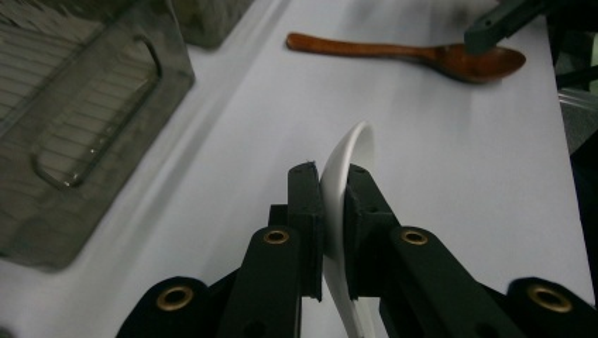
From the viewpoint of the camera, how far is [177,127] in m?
0.20

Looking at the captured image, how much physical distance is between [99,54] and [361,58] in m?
0.18

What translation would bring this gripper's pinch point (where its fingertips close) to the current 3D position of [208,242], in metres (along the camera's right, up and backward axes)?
(-0.059, -0.033, -0.054)

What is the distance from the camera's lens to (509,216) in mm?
185

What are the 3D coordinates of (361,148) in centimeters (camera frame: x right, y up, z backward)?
(2.5, 0.8, -12.2)

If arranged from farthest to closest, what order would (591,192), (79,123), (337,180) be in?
1. (591,192)
2. (79,123)
3. (337,180)

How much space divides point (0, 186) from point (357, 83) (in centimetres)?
20.8

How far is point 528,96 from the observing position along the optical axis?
0.23 meters

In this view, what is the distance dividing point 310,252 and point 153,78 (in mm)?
151

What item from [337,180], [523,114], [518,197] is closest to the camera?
[337,180]

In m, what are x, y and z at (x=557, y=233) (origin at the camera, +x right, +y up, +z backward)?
(0.154, -0.038, -0.181)

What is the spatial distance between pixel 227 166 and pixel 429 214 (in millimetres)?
126

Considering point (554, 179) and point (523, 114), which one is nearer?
point (554, 179)

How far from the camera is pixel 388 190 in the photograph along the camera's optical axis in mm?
189

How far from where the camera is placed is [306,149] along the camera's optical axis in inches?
7.89

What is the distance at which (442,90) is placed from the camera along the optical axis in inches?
9.19

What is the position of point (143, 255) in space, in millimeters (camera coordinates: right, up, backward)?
(-83, -46, -162)

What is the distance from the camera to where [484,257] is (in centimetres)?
17.2

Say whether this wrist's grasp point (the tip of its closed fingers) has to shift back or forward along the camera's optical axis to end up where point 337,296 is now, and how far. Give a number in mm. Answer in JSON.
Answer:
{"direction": "back", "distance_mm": 25}

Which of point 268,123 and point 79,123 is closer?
point 79,123

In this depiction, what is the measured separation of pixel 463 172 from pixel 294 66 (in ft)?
0.47

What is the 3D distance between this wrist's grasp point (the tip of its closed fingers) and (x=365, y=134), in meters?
0.03

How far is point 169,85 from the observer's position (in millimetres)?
194

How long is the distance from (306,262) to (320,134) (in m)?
0.14

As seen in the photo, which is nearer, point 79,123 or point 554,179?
point 79,123

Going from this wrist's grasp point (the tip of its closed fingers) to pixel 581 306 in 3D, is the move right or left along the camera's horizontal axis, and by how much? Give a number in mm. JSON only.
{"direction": "right", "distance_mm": 38}

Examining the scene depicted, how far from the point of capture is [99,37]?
0.434 feet
